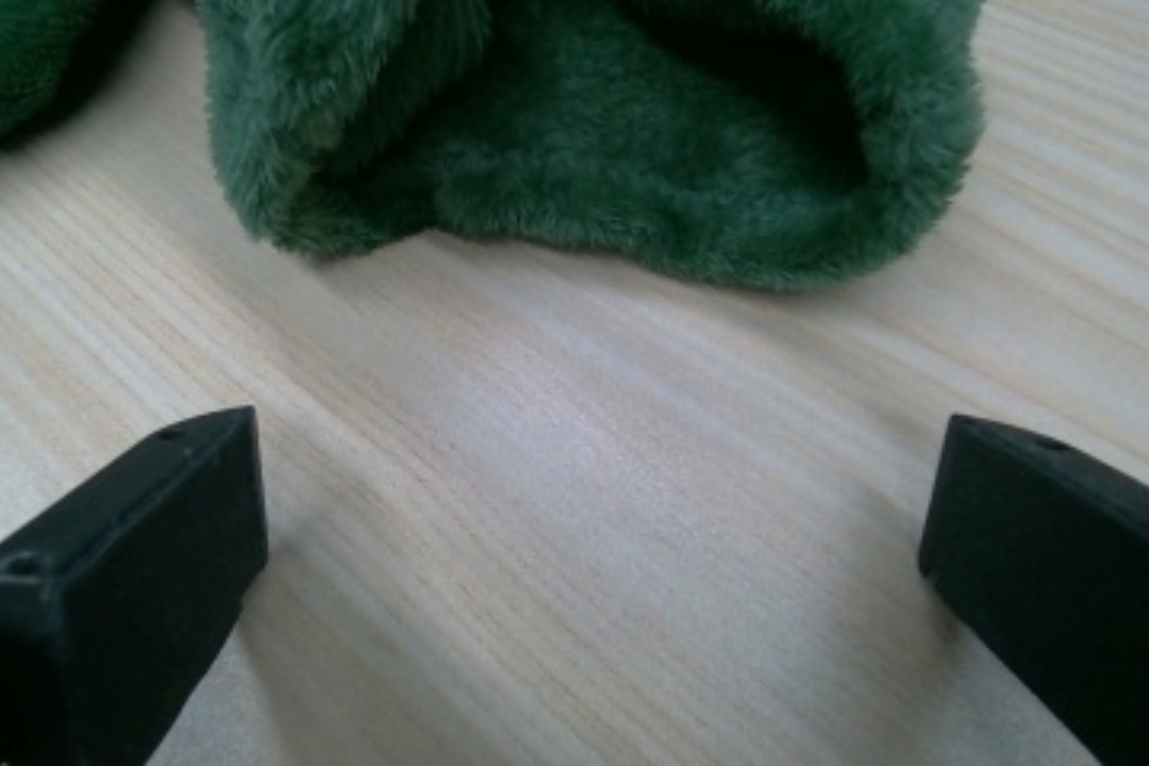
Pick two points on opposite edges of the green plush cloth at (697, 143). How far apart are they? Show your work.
Actual size ≈ 10.8 cm
Edges: (215, 143), (975, 143)
Apparent size = 975 − 215 = 760 px
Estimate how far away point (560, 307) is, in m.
0.117
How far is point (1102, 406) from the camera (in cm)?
10.8
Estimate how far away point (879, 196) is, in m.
0.102
